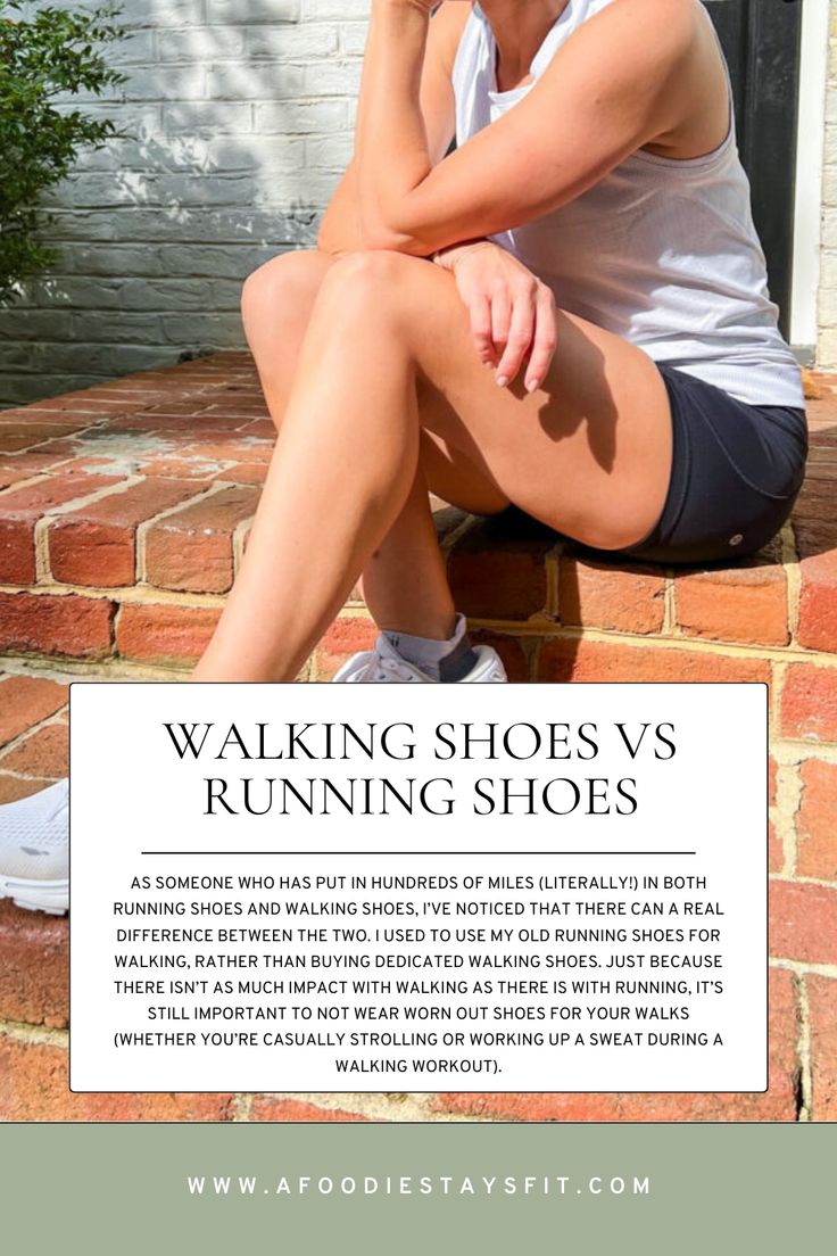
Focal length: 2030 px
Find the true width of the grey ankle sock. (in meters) I'd say 0.09 m.
